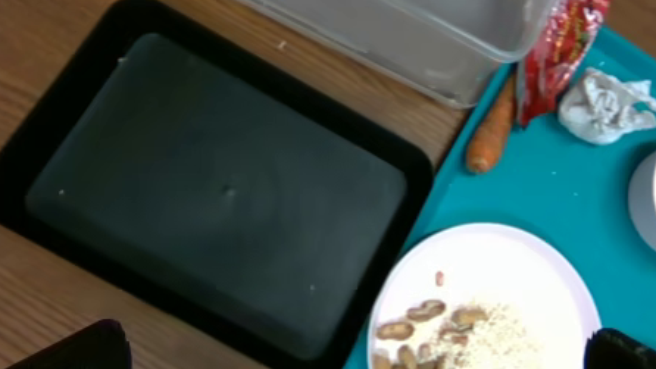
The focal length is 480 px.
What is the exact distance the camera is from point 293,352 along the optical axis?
35.5 cm

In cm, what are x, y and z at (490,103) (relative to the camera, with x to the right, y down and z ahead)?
(13.7, -6.8, 39.5)

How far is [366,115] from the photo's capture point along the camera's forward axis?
0.398 m

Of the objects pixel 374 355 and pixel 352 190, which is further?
pixel 352 190

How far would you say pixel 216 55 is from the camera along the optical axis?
38.6 cm

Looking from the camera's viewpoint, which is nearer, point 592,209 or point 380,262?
point 380,262

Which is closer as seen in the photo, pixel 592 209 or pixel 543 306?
pixel 543 306

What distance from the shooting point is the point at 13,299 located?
34.8cm

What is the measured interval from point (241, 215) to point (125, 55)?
0.156m

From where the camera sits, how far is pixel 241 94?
38.7 cm

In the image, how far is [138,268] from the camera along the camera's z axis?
0.357 meters

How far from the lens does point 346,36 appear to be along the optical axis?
395 mm

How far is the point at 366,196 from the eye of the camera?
38.1 cm

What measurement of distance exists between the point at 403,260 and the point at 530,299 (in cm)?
10.8

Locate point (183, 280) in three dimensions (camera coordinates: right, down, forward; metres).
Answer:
(-0.106, 0.070, 0.358)

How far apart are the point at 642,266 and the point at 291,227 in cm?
30.1

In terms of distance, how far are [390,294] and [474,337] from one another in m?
0.072

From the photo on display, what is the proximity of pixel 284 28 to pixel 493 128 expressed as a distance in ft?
0.632

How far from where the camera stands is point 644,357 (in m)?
0.075

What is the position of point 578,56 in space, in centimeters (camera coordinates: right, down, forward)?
(21.3, -10.9, 38.9)
